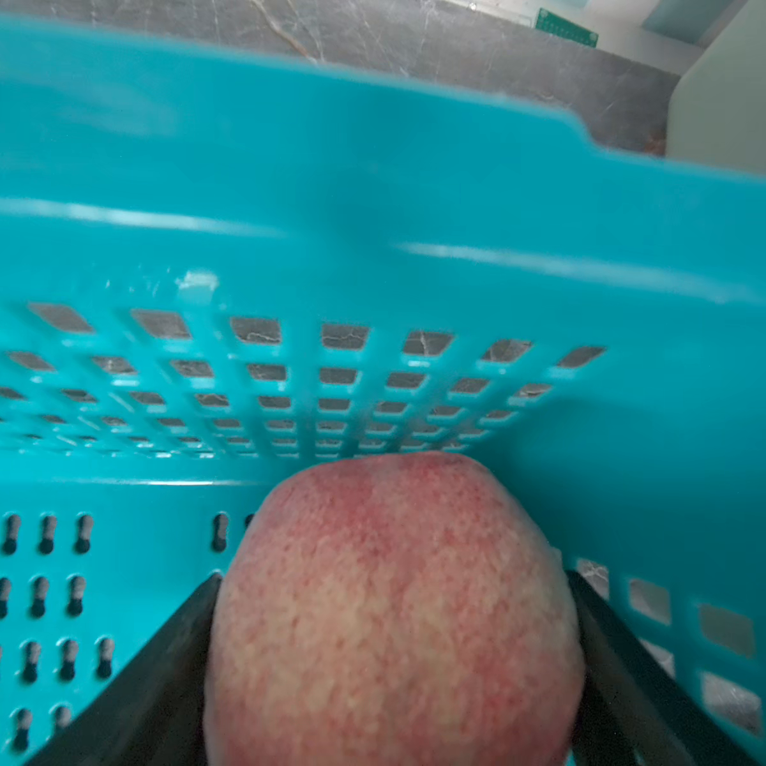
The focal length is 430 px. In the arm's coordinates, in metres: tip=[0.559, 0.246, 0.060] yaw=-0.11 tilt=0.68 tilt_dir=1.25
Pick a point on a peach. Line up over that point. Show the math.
Peach: pixel (396, 650)
Going straight down, the gripper lands at: (392, 615)
Error right in the image ≈ -0.005 m
Error up in the image ≈ 0.006 m (measured in the arm's xy plane; from this camera angle, the point appears below the landing spot)
Image right, in the arm's axes = (cos(yaw), sin(yaw)) = (cos(-0.11), sin(-0.11)) = (0.994, -0.110)
Image up, in the arm's axes = (-sin(yaw), cos(yaw)) = (0.110, 0.994)
Move = error right × image right + error up × image up = -0.005 × (0.994, -0.110) + 0.006 × (0.110, 0.994) = (-0.004, 0.007) m
Target = tip + move = (0.559, 0.246) + (-0.004, 0.007) = (0.555, 0.253) m
Distance to move = √((-0.004)² + 0.007²) = 0.008 m
Lined up before moving (within 0.02 m)? 0.008 < 0.02, so yes
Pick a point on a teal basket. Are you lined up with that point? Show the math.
Teal basket: pixel (102, 309)
Going straight down, the gripper lands at: (392, 615)
Error right in the image ≈ -0.043 m
Error up in the image ≈ 0.048 m
Image right, in the arm's axes = (cos(yaw), sin(yaw)) = (cos(-0.11), sin(-0.11)) = (0.994, -0.110)
Image up, in the arm's axes = (-sin(yaw), cos(yaw)) = (0.110, 0.994)
Move = error right × image right + error up × image up = -0.043 × (0.994, -0.110) + 0.048 × (0.110, 0.994) = (-0.037, 0.052) m
Target = tip + move = (0.559, 0.246) + (-0.037, 0.052) = (0.522, 0.298) m
Distance to move = √((-0.037)² + 0.052²) = 0.064 m
Lined up (within 0.02 m)? 0.064 ≥ 0.02, so no
